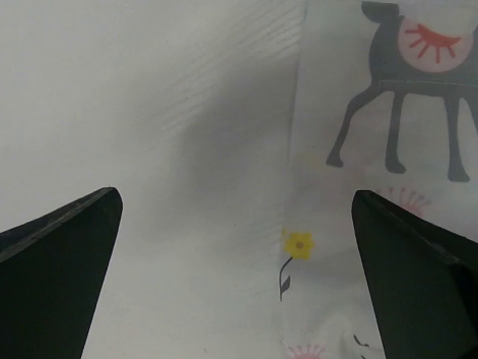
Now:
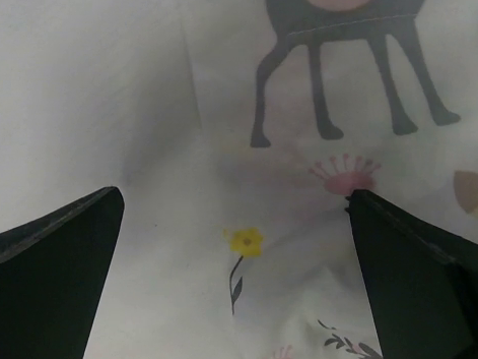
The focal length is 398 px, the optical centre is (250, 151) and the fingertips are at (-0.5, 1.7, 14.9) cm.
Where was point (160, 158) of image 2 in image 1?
[251, 158]
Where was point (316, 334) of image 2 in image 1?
[347, 349]
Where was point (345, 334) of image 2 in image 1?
[374, 356]
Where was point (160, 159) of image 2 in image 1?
[250, 159]
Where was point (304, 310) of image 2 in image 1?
[343, 319]
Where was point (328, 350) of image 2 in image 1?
out of view
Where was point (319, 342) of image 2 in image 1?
[348, 358]
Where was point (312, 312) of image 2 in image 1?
[350, 324]
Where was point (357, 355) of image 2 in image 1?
out of view
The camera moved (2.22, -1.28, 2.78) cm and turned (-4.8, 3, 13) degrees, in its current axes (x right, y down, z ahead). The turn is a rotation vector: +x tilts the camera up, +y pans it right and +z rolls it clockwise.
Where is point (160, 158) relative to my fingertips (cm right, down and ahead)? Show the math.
Same point in image 1: (251, 158)
Lens distortion: small
Corrected for the turn = (251, 158) rotated by (4.8, -3, -13) degrees = (228, 127)
Disparity in x = 228 - 160 = 68 px
Pixels from centre = 228 - 250 = -22 px
Depth = (focal length * move right - pixels from centre * move ahead) / disparity = (398 * 2.22 - (-22) * 2.78) / 68 = (883.56 - (-61.16)) / 68 = 944.72 / 68 = 13.9 cm
Right of the camera = (x - centre x) * depth / focal length = (160 - 250) * 13.9 / 398 = -3.1 cm
Down from the camera = (y - centre y) * depth / focal length = (158 - 151) * 13.9 / 398 = 0.2 cm
Offset = (right, down, depth) - fingertips = (-3.1, 0.2, 13.9) - (-0.5, 1.7, 14.9) = (-2.6, -1.5, -1.0) cm
Between the fingers? maybe
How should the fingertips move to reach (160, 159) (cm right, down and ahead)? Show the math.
Same point in image 1: (250, 159)
Lens distortion: small
Corrected for the turn = (250, 159) rotated by (4.8, -3, -13) degrees = (227, 128)
Disparity in x = 227 - 160 = 67 px
Pixels from centre = 227 - 250 = -23 px
Depth = (focal length * move right - pixels from centre * move ahead) / disparity = (398 * 2.22 - (-23) * 2.78) / 67 = (883.56 - (-63.94)) / 67 = 947.5 / 67 = 14.1 cm
Right of the camera = (x - centre x) * depth / focal length = (160 - 250) * 14.1 / 398 = -3.2 cm
Down from the camera = (y - centre y) * depth / focal length = (159 - 151) * 14.1 / 398 = 0.3 cm
Offset = (right, down, depth) - fingertips = (-3.2, 0.3, 14.1) - (-0.5, 1.7, 14.9) = (-2.7, -1.4, -0.8) cm
Between the fingers? maybe
